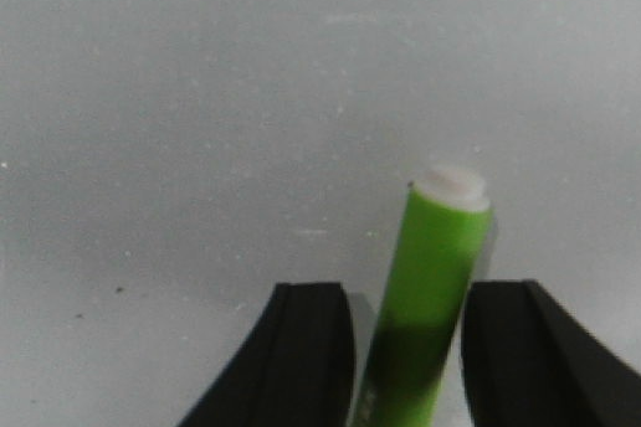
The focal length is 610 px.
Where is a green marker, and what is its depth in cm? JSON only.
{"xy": [449, 207], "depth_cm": 10.3}
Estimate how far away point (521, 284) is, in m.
0.11
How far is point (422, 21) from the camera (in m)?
0.12
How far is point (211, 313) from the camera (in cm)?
12.9
